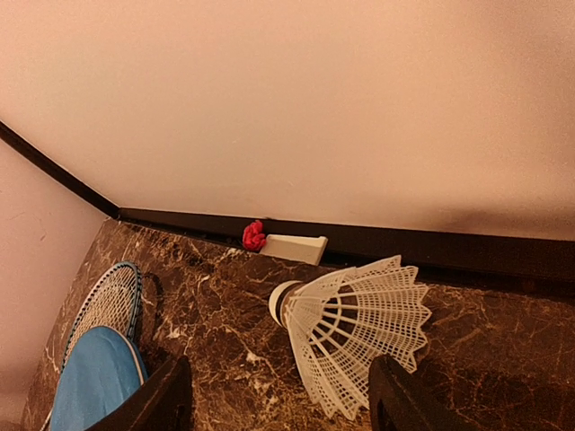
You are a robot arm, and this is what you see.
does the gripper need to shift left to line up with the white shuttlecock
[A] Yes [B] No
[B] No
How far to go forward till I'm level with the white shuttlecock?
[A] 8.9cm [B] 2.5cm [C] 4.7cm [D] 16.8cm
[C] 4.7cm
